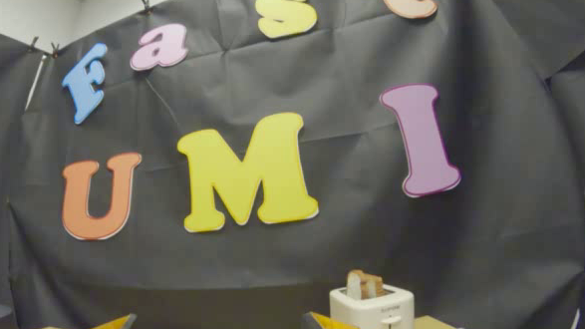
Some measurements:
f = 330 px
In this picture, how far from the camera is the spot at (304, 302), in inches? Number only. 27.9
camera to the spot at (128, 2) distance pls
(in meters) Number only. 1.704
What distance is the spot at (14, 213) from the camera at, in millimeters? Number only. 915
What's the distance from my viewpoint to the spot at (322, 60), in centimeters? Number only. 88.5
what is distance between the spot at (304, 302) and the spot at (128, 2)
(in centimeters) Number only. 214.5
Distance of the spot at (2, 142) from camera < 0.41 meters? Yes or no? No.
